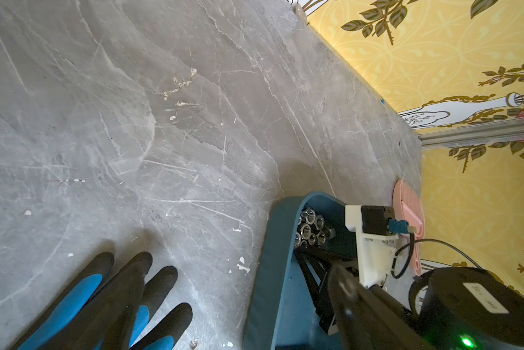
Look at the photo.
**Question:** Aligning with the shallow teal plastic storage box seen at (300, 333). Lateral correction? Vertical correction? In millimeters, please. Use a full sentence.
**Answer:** Lining up the fingers on the shallow teal plastic storage box means moving them 105 mm right and 283 mm down.

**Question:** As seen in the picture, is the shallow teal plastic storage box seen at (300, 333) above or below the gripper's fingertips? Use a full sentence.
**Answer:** The shallow teal plastic storage box seen at (300, 333) appears below the gripper's fingertips in the picture.

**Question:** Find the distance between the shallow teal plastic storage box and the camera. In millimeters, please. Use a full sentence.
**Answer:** The distance from the camera to the shallow teal plastic storage box is 321 mm.

